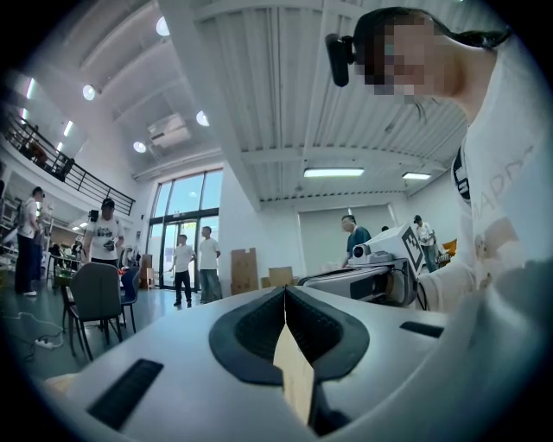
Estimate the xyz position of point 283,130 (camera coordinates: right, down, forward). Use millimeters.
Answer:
(78, -1398, 1755)

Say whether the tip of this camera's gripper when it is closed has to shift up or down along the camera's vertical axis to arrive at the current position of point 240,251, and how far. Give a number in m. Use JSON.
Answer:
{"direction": "down", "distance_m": 0.750}

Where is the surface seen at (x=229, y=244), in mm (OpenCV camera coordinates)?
(-1385, 645, 3498)

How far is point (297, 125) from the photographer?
169.6cm

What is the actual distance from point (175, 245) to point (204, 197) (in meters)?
1.805

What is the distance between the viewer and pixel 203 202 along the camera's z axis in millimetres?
3882

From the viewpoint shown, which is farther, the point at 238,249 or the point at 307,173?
the point at 238,249

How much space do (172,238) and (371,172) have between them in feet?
20.013

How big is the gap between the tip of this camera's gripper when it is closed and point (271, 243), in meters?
3.561

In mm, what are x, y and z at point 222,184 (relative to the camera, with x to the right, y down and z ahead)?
(-1866, -1251, 4038)

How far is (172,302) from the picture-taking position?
2003 mm

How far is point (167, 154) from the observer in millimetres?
3979

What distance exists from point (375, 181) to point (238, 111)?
3.834 meters

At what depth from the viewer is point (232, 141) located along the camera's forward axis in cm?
163.7

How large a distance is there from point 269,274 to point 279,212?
1.791 meters

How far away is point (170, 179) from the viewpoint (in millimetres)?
4235

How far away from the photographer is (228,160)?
191.7 cm

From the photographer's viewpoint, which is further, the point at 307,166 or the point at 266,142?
the point at 307,166

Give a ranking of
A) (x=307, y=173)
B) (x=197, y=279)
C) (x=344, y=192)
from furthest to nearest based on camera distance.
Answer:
(x=344, y=192), (x=197, y=279), (x=307, y=173)

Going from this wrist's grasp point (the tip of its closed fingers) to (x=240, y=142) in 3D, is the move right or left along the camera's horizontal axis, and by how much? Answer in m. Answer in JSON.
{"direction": "left", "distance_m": 0.632}

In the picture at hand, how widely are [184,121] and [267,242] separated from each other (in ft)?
15.502

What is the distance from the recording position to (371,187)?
3556 mm

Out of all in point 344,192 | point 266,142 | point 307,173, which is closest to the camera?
point 266,142

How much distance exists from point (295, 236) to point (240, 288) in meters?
2.064

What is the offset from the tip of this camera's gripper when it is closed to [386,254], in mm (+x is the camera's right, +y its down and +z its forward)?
(137, -10, 34)

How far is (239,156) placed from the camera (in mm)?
1958

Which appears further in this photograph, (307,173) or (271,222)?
(271,222)
